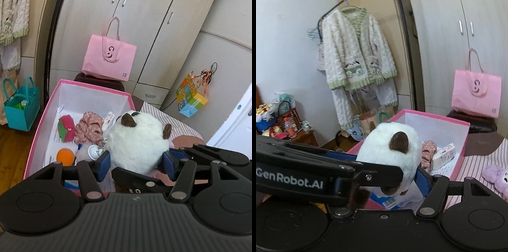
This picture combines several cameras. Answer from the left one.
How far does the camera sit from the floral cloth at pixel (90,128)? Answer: 0.346 metres
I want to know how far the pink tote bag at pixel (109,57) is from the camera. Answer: 0.841 metres
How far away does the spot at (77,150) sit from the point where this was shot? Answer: 0.331 metres
